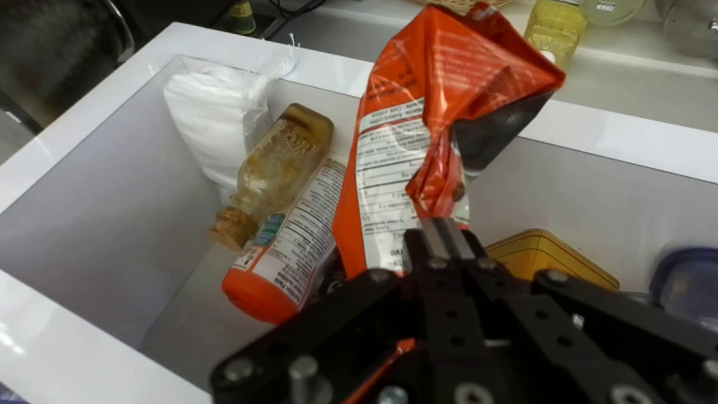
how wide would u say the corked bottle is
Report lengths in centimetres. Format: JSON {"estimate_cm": 4.6}
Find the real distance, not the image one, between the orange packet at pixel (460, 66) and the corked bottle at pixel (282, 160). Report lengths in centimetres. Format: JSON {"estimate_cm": 17.0}
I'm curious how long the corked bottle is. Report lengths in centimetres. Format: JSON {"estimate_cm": 12.4}
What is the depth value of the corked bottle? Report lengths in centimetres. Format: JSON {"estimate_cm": 30.3}
